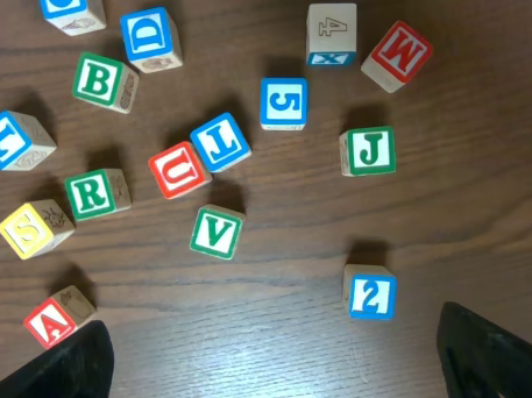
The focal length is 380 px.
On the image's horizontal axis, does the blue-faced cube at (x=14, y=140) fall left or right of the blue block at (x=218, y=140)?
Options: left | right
left
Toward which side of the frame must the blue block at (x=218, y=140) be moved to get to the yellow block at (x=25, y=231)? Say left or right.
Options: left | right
left
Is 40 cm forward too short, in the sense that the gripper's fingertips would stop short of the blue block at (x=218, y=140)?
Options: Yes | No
No
